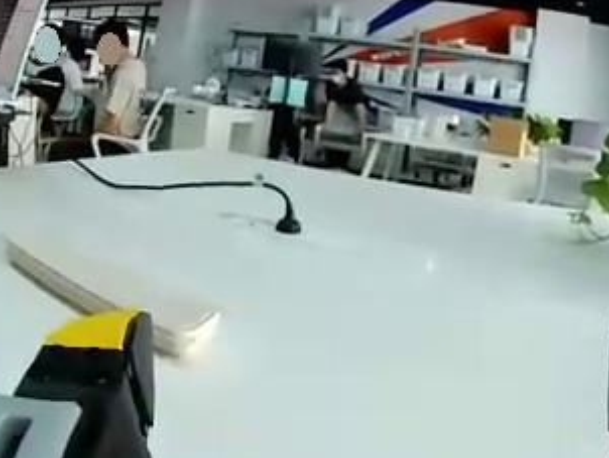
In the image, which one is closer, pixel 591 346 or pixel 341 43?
pixel 591 346

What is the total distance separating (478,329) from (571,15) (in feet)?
17.69

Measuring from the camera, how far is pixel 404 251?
59.0cm

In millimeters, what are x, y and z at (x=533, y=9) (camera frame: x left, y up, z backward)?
(-2823, 2667, -4210)

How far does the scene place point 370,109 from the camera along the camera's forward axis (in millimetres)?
4994

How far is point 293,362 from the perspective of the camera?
31.7 cm

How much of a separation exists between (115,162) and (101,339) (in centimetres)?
88.7

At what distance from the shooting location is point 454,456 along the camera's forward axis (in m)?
0.22

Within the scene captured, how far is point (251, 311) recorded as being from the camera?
0.39 metres

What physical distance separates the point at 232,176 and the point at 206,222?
0.34 metres

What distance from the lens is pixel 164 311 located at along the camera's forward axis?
316 millimetres

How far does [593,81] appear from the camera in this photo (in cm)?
397.3

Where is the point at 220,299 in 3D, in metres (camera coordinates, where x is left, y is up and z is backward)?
(0.080, -0.069, -0.400)

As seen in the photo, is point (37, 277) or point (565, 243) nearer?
point (37, 277)

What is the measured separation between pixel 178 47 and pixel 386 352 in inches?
226.85

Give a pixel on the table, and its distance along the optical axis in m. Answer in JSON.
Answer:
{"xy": [390, 331], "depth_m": 0.373}

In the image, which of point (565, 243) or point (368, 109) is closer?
point (565, 243)

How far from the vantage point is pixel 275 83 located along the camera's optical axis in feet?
13.23

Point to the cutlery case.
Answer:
(107,291)
